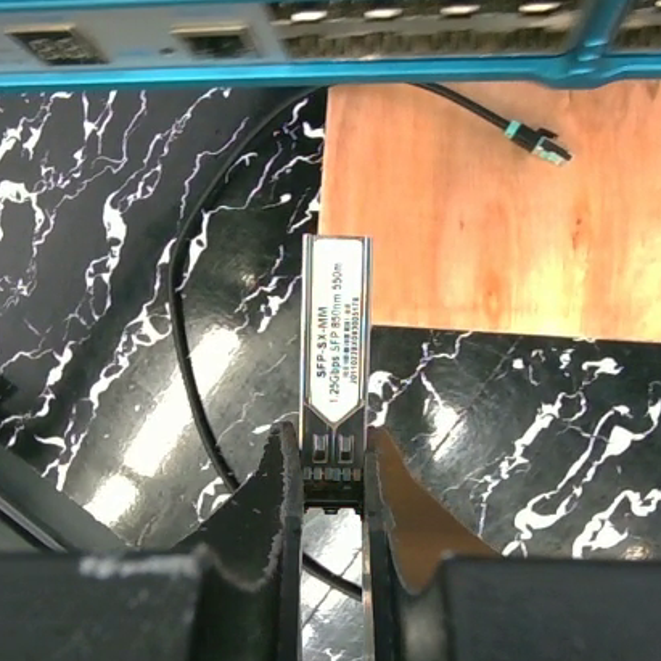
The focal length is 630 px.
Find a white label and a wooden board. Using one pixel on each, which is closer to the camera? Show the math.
White label: pixel (335, 312), depth ≈ 12.6 cm
Wooden board: pixel (496, 240), depth ≈ 39.6 cm
Depths: 12.6 < 39.6
Closer to the camera: white label
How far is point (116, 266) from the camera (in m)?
0.44
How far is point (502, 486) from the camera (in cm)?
40.9
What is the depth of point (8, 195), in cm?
44.6
